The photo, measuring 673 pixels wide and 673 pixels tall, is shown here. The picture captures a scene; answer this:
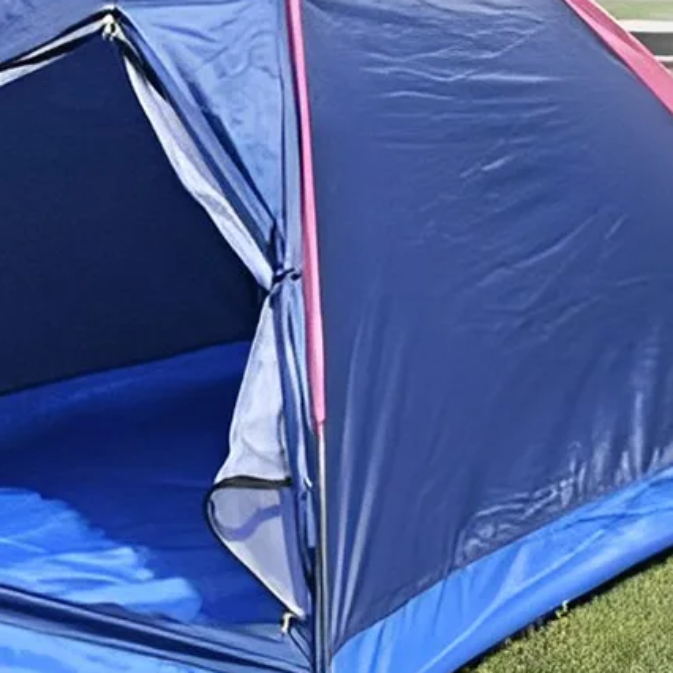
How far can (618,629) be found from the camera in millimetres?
3603

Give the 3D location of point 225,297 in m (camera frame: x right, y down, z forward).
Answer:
(-0.33, -0.11, 5.40)

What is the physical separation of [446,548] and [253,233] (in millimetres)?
709

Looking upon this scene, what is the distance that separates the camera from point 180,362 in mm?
5340

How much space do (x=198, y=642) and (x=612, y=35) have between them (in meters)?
1.89

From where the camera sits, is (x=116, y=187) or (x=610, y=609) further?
(x=116, y=187)

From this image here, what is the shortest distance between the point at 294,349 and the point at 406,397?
0.32 meters

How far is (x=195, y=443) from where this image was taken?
473 cm

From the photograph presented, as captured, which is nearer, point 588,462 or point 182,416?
point 588,462

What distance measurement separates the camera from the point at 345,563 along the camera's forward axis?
317cm

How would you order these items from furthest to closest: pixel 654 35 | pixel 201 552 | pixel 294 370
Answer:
pixel 654 35 > pixel 201 552 > pixel 294 370

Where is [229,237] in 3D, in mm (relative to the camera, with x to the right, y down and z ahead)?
(-193, -179, 3328)

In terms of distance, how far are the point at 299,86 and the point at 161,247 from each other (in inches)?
73.4

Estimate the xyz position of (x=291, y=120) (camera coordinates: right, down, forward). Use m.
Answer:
(-0.08, -0.39, 3.36)

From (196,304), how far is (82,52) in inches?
40.8

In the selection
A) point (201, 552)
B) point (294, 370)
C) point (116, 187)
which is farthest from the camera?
point (116, 187)

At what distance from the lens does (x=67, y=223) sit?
4.93 m

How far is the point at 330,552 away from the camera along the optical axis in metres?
3.13

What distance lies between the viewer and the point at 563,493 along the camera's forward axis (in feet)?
12.6

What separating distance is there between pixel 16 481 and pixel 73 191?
0.89m

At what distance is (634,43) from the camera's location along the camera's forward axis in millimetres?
4452

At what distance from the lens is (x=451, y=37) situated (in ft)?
12.5

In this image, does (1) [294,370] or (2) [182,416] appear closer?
(1) [294,370]
